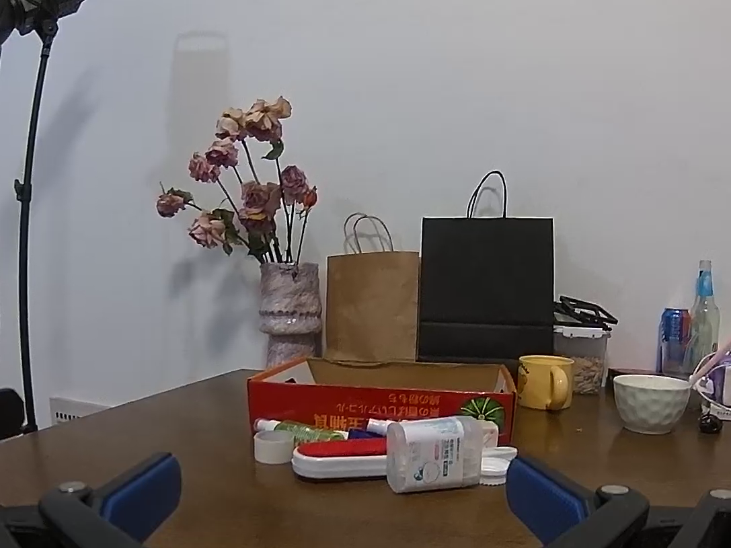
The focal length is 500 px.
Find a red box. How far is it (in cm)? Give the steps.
Pixel: (319, 393)
Edge pixels: (248, 389), (514, 405)
Size in the image = √((514 - 248)² + (405 - 389)²) = 266 px
Actual size ≈ 32.8 cm
Distance from the camera = focal length · actual size / size in the image = 500 · 32.8 / 266 = 61.7 cm
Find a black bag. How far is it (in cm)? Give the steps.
Pixel: (484, 271)
Edge pixels: (420, 268), (553, 273)
Size in the image = √((553 - 420)² + (273 - 268)²) = 133 px
Actual size ≈ 25.3 cm
Distance from the camera = focal length · actual size / size in the image = 500 · 25.3 / 133 = 95.1 cm
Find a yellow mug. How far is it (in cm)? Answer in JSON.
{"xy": [544, 383], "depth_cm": 75.1}
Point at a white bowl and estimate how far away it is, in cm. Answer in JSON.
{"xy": [652, 405], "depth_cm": 57.2}
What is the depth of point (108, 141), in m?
1.284
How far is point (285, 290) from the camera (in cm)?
101.2
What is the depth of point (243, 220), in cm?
93.7
